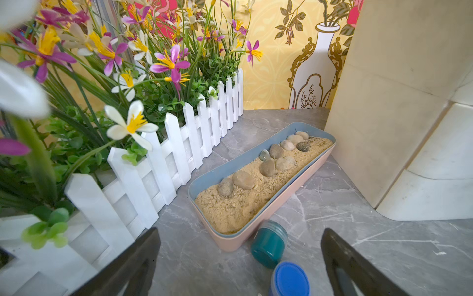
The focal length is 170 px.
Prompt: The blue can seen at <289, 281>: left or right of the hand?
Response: Right.

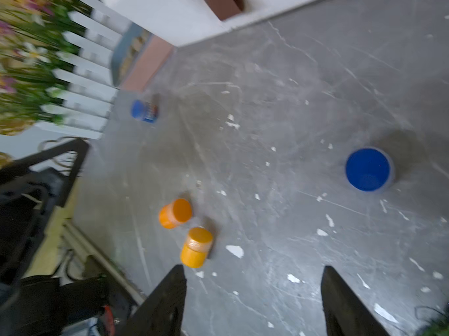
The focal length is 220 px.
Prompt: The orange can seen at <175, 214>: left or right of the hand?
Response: Left.

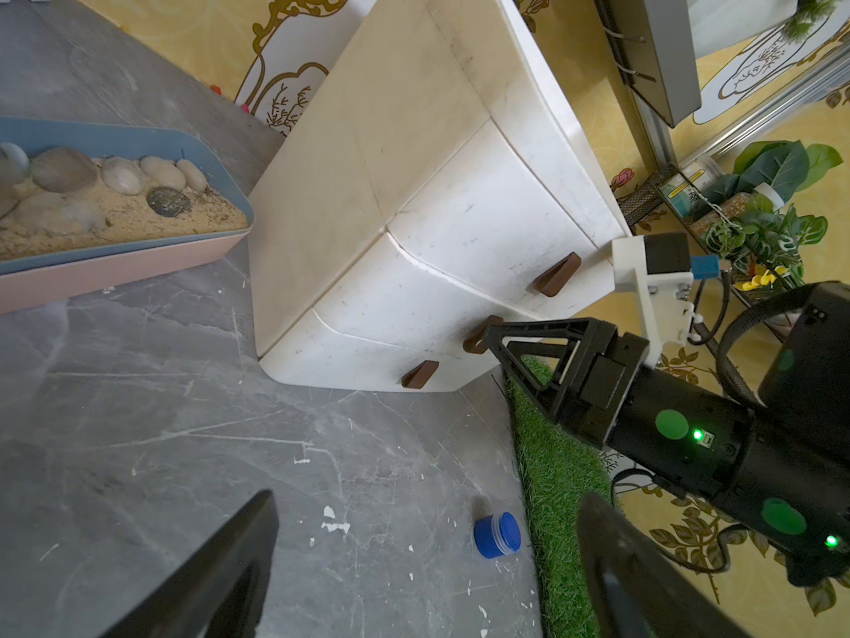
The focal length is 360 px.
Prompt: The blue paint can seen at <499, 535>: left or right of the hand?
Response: Right.

